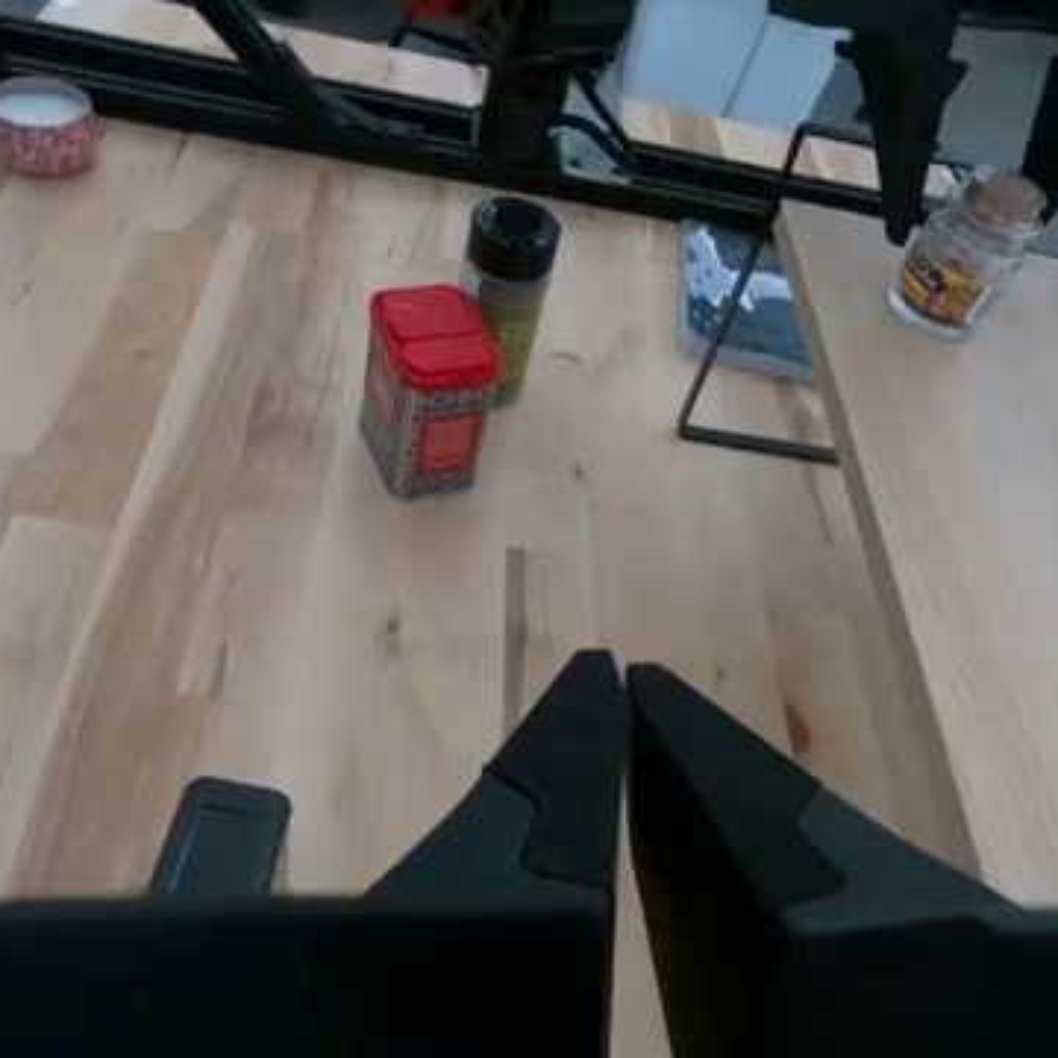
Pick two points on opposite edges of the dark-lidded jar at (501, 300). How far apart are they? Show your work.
True span ≈ 3.7 cm
Endpoints: (468, 292), (539, 309)
Span in the image = √((539 - 468)² + (309 - 292)²) = 73 px
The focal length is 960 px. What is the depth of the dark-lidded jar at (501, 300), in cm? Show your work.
Distance from the camera = focal length × true span / span in the image = 960 × 3.7 / 73 = 48.7 cm
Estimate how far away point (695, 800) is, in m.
0.074
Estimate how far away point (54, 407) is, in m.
0.465
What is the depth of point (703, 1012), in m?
0.074
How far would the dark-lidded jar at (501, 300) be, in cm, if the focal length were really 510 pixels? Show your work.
Distance from the camera = focal length × true span / span in the image = 510 × 3.7 / 73 = 25.8 cm
